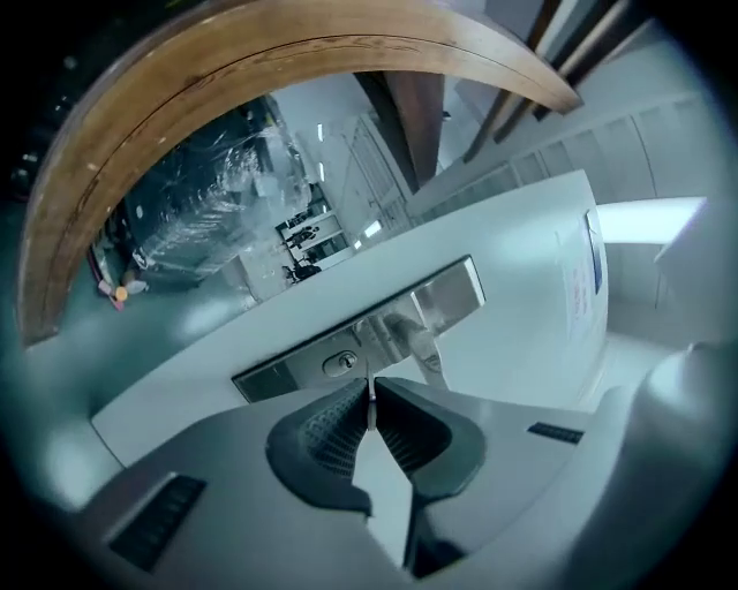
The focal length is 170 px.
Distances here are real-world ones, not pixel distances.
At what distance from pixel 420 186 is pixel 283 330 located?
7.011 ft

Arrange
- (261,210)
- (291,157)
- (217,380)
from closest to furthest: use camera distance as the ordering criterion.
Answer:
(217,380)
(291,157)
(261,210)

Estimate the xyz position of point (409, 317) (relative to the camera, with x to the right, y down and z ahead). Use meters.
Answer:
(0.045, 0.025, 0.189)

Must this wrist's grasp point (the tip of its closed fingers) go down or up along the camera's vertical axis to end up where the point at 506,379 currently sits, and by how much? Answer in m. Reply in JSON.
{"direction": "down", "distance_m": 0.103}

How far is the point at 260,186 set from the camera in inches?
20.85

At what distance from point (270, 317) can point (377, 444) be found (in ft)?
0.76

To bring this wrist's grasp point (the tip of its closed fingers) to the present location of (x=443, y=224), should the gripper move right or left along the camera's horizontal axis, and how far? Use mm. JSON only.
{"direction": "right", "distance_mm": 84}

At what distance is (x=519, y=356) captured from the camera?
0.26 metres

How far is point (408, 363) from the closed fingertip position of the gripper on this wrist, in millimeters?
103

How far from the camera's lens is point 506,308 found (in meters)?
0.24

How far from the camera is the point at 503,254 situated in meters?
0.23

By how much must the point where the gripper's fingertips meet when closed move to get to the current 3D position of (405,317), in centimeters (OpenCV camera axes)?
(3.1, -2.9, 7.8)

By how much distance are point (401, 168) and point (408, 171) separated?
0.463 feet

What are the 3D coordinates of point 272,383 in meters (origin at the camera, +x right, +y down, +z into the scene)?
(-0.106, 0.097, 0.166)

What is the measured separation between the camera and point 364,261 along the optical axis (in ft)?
0.60

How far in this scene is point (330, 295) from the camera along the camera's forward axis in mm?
178

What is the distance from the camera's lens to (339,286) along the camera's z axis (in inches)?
7.05

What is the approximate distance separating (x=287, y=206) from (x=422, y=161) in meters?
1.02

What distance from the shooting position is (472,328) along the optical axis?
0.22 m

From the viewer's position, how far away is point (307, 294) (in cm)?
17.3

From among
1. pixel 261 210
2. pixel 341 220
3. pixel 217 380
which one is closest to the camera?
pixel 217 380

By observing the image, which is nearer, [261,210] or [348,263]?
[348,263]

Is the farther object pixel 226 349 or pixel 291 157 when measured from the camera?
pixel 291 157

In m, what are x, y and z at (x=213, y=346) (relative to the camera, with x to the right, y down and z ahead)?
(-0.177, 0.058, 0.156)

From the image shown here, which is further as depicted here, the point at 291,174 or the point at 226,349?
the point at 291,174

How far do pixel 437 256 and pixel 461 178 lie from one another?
5.303ft

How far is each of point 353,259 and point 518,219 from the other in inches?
11.43
